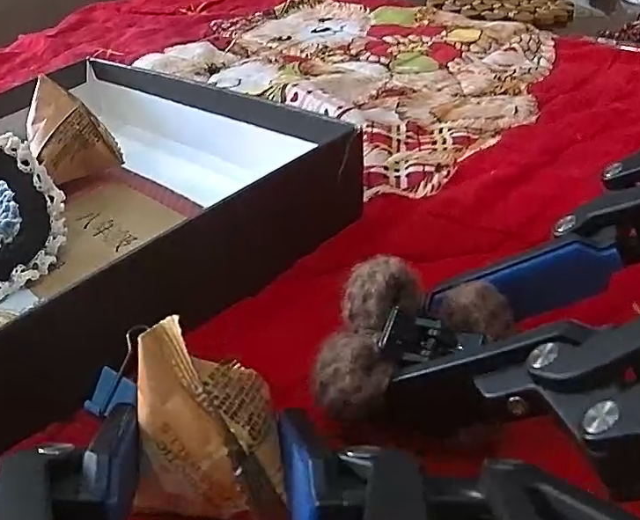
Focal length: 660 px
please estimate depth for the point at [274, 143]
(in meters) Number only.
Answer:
0.296
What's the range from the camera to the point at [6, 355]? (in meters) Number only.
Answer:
0.168
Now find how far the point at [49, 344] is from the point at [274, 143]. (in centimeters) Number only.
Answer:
15.3
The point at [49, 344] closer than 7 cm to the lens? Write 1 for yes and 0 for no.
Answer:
0
